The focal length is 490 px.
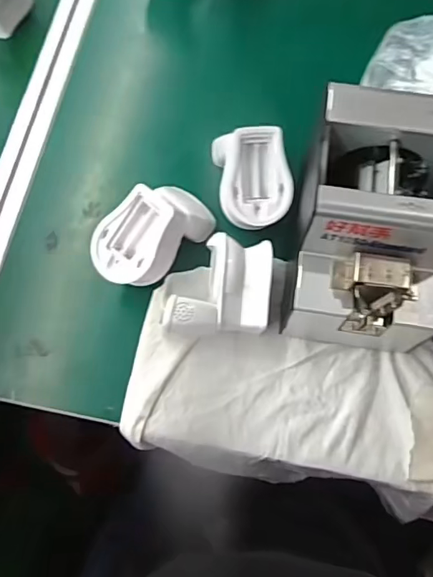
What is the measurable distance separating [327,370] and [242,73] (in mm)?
402

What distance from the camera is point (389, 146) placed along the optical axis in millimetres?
421

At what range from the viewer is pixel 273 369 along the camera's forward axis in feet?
1.546

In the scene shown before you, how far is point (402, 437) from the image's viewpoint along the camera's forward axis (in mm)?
442

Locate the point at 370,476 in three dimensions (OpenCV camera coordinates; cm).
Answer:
(14.2, 17.4, 43.9)

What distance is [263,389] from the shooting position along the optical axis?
46.3 cm

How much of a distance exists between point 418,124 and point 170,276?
258mm

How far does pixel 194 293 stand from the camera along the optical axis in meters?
0.497

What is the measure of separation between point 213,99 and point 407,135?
0.311 m

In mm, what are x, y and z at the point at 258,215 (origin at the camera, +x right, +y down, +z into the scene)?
(40, -69, 480)

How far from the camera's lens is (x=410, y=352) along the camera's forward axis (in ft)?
1.552

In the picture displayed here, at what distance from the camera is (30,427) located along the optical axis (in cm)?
94.8

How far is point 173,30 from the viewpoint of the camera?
25.37 inches

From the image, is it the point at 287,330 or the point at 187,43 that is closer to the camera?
the point at 287,330

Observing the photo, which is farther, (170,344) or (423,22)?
(423,22)

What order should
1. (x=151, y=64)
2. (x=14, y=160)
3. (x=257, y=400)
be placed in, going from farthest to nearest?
(x=151, y=64)
(x=14, y=160)
(x=257, y=400)

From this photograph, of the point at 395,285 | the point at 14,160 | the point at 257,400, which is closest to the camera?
the point at 395,285

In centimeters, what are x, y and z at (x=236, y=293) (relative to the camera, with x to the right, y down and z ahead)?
(1.8, 0.6, 44.5)

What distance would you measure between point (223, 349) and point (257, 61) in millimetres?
391

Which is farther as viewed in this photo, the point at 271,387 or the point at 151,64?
the point at 151,64

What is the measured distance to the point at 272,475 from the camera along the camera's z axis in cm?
57.3

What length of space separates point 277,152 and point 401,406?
10.46 inches

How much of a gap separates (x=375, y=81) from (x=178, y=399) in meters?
0.411
